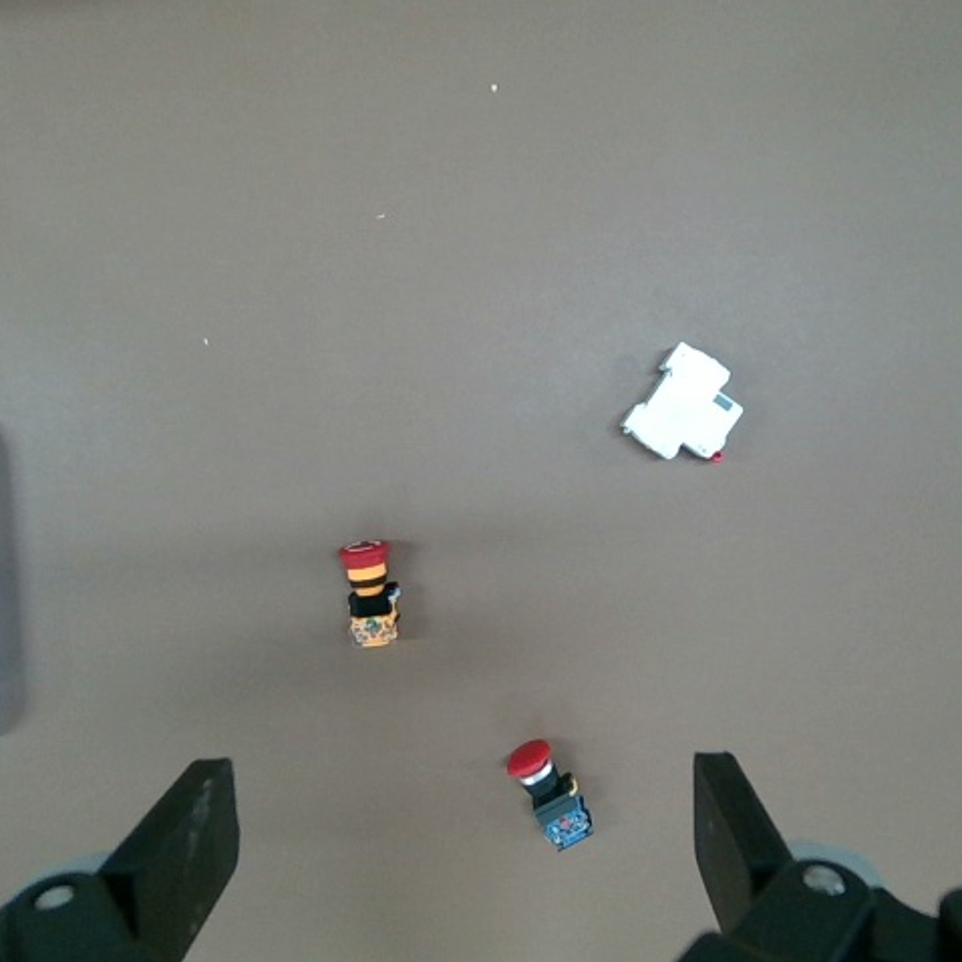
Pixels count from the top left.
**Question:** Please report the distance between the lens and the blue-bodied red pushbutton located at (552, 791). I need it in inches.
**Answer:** 23.7 inches

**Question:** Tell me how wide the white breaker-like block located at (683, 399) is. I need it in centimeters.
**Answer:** 6.4 centimeters

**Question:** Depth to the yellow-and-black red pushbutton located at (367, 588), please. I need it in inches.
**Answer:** 23.2 inches

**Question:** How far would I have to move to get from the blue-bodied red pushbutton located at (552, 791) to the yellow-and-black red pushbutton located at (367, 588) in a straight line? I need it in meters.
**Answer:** 0.213 meters

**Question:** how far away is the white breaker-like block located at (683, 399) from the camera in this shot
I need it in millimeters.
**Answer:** 563 millimeters

